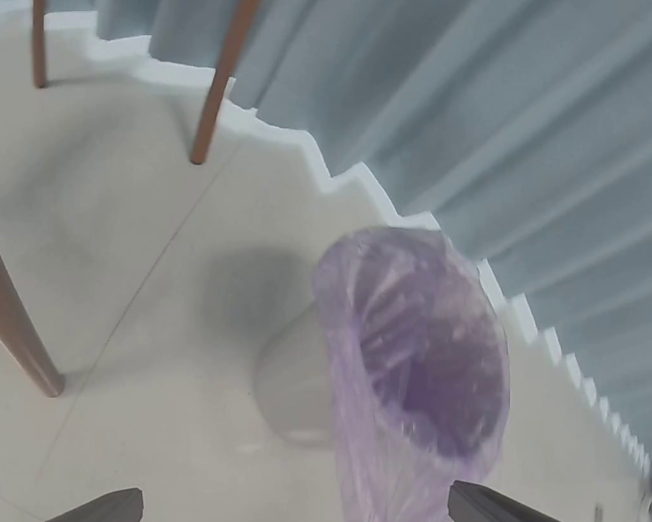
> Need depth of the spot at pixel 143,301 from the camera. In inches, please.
~15.3in
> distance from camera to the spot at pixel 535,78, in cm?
~50.4cm
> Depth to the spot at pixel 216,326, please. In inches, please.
~16.8in
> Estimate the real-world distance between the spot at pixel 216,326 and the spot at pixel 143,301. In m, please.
~0.104m
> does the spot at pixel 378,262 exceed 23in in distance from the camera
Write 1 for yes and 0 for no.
0
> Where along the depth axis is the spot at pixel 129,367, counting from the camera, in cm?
~33.8cm
